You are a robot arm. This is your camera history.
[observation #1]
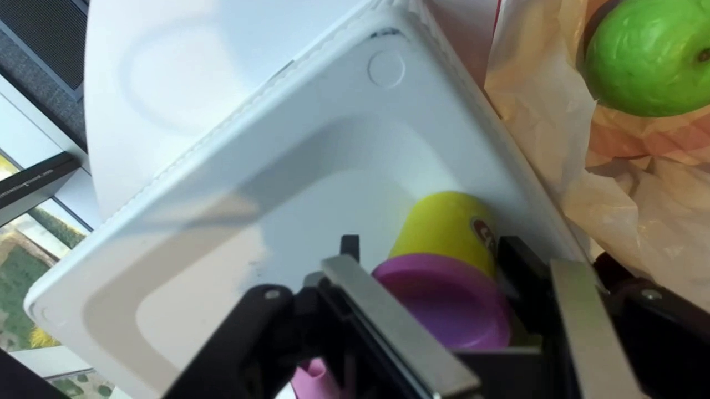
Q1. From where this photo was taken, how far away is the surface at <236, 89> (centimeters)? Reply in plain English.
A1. The camera depth at the surface at <236, 89> is 32.7 cm.

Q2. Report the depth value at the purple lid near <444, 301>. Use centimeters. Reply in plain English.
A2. The purple lid near <444, 301> has a depth from the camera of 12.9 cm.

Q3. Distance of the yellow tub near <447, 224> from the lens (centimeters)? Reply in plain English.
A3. The depth of the yellow tub near <447, 224> is 14.7 cm.

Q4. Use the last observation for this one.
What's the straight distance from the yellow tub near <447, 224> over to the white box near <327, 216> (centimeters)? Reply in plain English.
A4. The 3D distance between the yellow tub near <447, 224> and the white box near <327, 216> comes to 6.2 cm.

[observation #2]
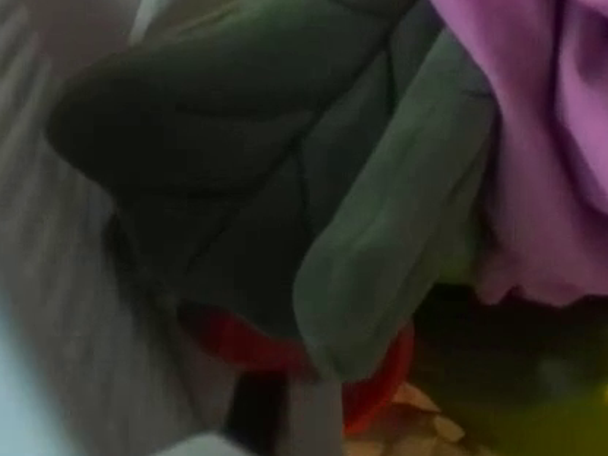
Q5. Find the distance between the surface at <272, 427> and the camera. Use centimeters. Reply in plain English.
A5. The picture puts the surface at <272, 427> at a depth of 13.3 cm.

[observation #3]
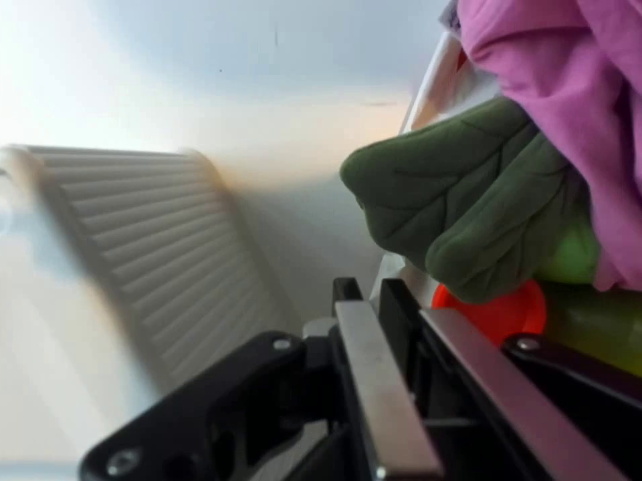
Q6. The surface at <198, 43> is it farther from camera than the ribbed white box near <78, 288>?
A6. Yep

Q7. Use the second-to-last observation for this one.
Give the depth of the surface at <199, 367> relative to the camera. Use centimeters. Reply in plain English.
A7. The estimated depth of the surface at <199, 367> from the camera is 23.9 cm.

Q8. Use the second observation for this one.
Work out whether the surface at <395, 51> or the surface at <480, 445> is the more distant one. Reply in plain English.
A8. Looking at the surface at <395, 51> and the surface at <480, 445>, the one further back is the surface at <480, 445>.

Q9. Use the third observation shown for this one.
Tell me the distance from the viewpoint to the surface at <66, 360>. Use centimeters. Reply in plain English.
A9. Along the camera's viewing axis, the surface at <66, 360> is 14.7 cm out.

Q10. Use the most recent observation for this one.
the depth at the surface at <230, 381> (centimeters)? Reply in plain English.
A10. The depth of the surface at <230, 381> is 10.0 cm.

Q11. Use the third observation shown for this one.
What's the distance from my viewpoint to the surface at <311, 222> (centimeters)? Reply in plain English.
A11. Looking through the camera, the surface at <311, 222> is about 29.8 cm away.

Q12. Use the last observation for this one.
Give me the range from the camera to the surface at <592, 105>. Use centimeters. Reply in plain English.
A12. The surface at <592, 105> has a depth from the camera of 18.2 cm.

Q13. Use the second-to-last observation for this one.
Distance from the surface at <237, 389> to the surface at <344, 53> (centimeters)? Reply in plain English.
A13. Measured point to point, the surface at <344, 53> and the surface at <237, 389> are 7.7 cm apart.

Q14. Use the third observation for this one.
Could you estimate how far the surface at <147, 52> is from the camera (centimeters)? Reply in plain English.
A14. In camera coordinates, the surface at <147, 52> has a depth of 29.4 cm.

